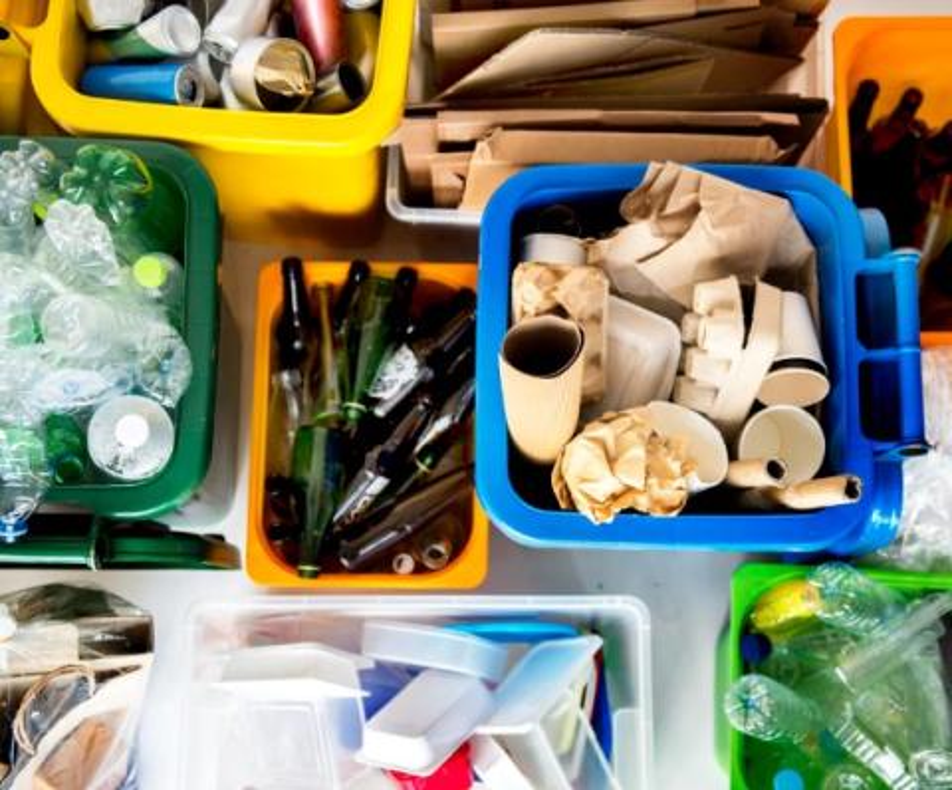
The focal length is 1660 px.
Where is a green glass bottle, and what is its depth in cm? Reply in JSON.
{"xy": [379, 334], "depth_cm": 183.3}
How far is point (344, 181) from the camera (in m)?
1.768
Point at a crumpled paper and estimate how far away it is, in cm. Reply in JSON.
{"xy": [701, 239], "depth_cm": 154.8}
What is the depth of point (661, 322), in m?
1.569
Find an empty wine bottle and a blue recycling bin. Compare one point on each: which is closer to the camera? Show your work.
Empty wine bottle: pixel (288, 370), depth ≈ 180.8 cm
Blue recycling bin: pixel (845, 340), depth ≈ 157.1 cm
Depths: 157.1 < 180.8
Answer: blue recycling bin
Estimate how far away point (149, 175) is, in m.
1.681
